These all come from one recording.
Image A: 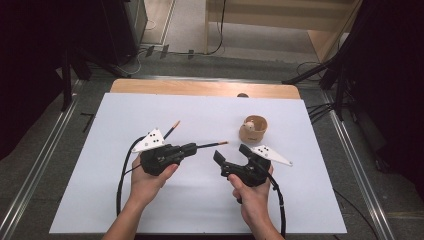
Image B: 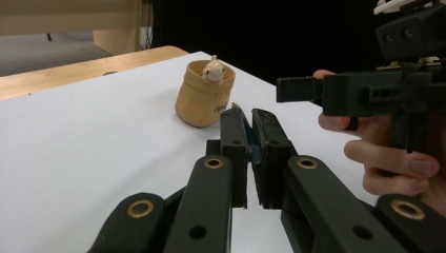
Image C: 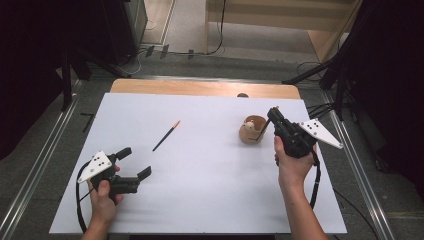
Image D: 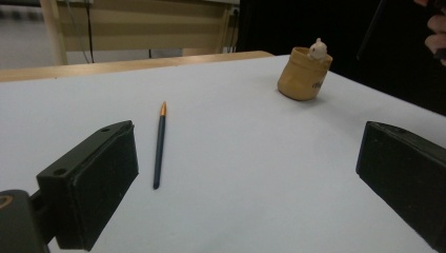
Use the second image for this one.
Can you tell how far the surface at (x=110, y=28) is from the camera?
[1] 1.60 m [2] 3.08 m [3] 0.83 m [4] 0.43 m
[1]
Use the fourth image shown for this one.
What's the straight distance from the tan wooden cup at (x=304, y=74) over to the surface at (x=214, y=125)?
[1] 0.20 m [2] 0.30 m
[1]
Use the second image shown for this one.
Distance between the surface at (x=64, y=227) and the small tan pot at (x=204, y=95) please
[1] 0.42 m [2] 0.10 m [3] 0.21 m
[3]
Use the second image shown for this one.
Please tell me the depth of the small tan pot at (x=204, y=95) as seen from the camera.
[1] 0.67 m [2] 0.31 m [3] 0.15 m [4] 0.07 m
[2]
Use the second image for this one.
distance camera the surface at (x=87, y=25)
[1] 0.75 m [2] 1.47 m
[2]
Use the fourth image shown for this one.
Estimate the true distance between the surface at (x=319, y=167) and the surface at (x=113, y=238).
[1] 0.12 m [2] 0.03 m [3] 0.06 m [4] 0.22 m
[4]
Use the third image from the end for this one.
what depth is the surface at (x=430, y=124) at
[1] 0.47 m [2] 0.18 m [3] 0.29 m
[2]
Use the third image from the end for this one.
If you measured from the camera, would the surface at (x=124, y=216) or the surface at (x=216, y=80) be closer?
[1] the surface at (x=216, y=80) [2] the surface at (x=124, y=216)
[2]
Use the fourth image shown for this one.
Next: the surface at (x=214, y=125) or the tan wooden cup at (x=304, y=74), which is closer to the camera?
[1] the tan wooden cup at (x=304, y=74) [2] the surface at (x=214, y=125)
[2]
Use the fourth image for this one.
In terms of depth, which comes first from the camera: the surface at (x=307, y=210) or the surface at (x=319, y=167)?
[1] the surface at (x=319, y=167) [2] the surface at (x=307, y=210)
[2]
